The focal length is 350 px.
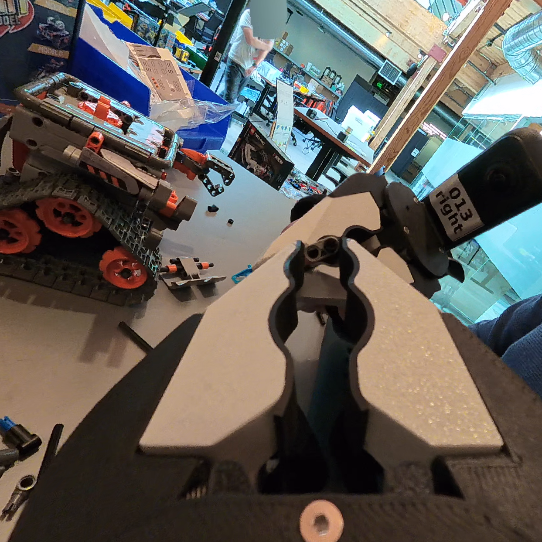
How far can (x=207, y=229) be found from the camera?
18.69 inches

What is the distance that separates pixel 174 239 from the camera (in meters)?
0.420

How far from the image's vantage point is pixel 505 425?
5.9 centimetres

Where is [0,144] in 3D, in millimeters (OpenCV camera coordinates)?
(-179, -85, 276)

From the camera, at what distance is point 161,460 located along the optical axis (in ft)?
0.209

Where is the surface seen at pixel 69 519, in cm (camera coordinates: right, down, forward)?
(-2.9, 3.8, 5.8)

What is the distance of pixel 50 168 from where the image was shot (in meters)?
0.279

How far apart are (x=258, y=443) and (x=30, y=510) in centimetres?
3.6

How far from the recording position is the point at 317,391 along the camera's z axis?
319 mm

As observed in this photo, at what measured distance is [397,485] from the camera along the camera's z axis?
0.175ft

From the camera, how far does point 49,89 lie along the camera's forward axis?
0.289 meters

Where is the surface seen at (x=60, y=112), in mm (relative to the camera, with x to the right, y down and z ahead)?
(-130, -101, 254)

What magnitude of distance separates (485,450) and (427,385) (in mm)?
16

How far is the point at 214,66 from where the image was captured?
1.506 meters
